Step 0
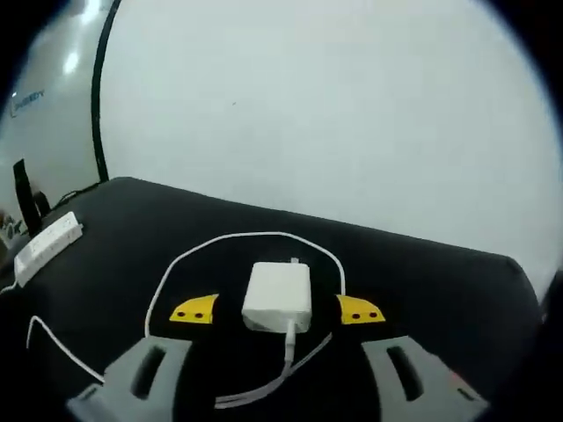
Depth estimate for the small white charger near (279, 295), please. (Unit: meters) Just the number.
0.108
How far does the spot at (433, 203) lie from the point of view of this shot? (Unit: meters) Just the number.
0.177
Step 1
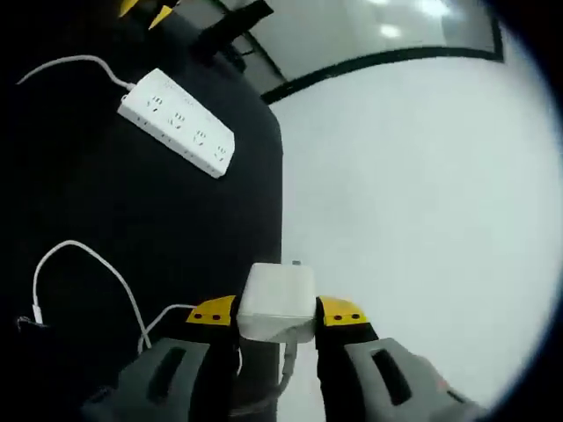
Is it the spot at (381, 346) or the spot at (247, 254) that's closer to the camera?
spot at (381, 346)
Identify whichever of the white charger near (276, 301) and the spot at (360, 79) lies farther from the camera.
spot at (360, 79)
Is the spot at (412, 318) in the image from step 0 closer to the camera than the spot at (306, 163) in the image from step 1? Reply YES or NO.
YES.
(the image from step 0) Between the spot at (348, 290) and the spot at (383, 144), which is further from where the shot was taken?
spot at (383, 144)
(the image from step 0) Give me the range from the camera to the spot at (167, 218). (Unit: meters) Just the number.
0.247
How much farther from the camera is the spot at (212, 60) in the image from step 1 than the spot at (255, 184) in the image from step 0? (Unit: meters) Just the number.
0.057
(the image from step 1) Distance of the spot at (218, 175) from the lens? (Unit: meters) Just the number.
0.287
